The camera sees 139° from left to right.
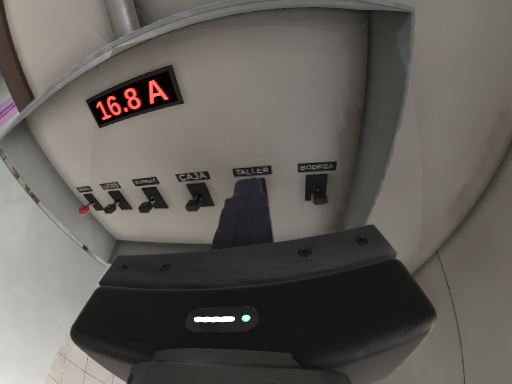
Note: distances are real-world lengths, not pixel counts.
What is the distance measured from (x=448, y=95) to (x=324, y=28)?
0.206m

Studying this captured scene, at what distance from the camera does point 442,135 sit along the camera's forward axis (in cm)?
21.3

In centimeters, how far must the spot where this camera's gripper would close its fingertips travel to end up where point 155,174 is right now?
11.8

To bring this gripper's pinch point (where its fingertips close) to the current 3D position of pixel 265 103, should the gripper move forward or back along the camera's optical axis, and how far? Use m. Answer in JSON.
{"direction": "back", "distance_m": 0.025}

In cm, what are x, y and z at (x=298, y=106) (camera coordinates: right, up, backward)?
(3.5, 7.0, -16.1)

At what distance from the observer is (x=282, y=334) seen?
0.040m

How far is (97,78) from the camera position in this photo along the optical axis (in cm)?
13.7

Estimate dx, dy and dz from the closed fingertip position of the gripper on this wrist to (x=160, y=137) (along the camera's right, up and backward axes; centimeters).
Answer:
(-8.8, 5.2, -0.2)

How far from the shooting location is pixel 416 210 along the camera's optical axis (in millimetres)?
332

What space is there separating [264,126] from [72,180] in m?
0.298

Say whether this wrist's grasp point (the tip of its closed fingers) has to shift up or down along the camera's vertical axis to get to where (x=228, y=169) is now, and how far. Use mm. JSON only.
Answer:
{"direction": "up", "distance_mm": 22}

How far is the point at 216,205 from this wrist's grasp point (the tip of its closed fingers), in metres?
0.085

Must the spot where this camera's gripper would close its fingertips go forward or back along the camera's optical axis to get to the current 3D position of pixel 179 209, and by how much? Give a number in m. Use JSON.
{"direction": "forward", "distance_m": 0.082}

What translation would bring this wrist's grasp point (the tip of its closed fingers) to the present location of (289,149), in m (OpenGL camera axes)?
(0.036, 0.039, -0.007)

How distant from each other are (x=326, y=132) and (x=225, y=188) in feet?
0.404

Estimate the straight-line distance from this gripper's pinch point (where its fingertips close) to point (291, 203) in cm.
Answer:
7.9

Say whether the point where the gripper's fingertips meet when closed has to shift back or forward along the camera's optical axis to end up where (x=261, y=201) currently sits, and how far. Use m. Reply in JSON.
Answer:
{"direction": "back", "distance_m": 0.052}

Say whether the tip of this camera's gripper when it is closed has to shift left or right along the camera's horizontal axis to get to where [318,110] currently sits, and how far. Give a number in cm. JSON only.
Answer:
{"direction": "right", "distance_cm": 5.7}

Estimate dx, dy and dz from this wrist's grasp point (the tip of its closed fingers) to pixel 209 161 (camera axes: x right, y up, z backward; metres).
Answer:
(-0.041, 0.030, -0.022)

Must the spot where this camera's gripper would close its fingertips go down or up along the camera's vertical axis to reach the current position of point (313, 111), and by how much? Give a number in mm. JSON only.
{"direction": "up", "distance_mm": 66}
